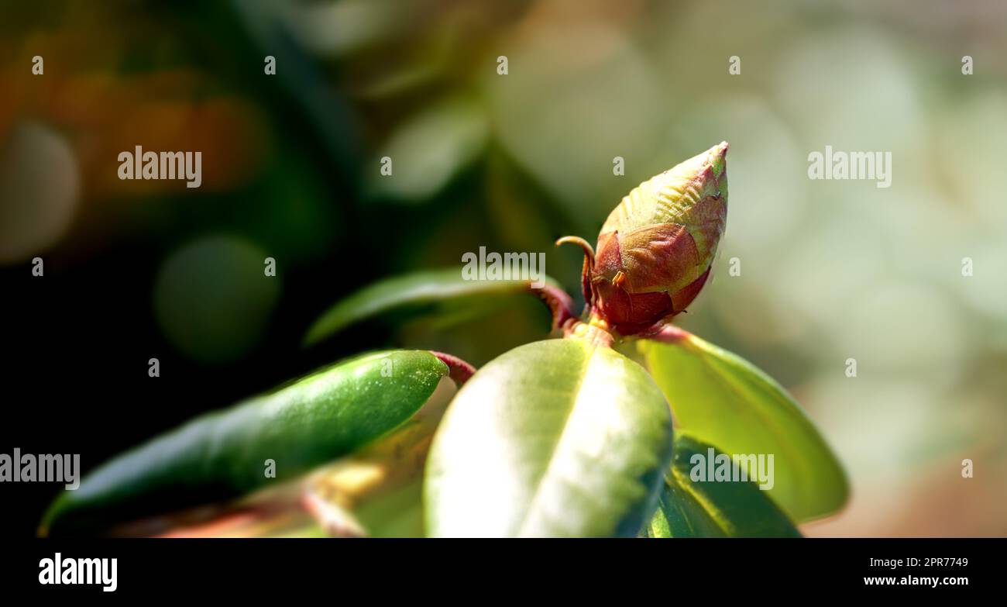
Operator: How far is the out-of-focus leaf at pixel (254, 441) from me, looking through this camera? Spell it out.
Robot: Seven inches.
